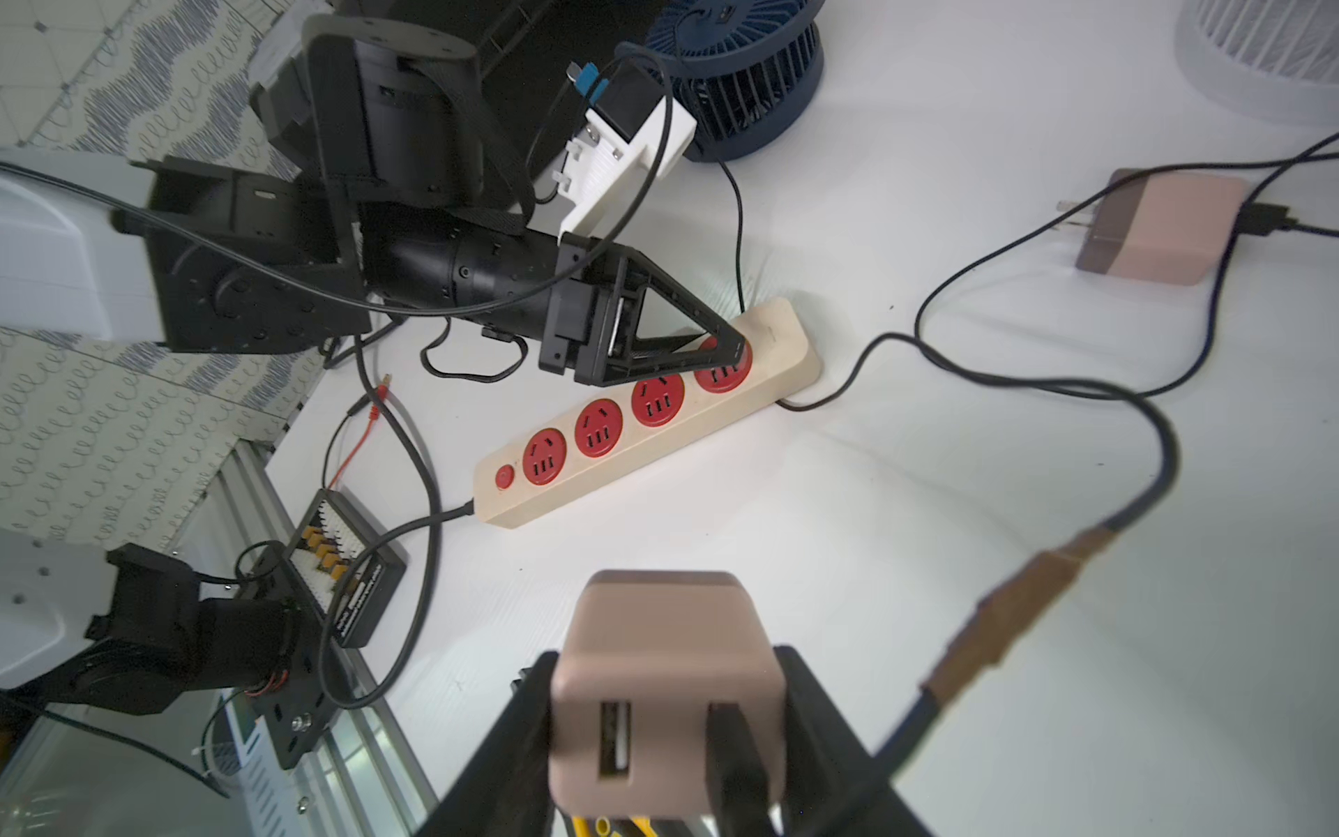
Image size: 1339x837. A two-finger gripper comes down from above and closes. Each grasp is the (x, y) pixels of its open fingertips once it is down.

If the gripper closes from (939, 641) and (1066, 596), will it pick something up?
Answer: No

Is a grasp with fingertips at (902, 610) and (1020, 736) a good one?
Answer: Yes

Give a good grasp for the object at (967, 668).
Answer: [[945, 570], [1065, 677]]

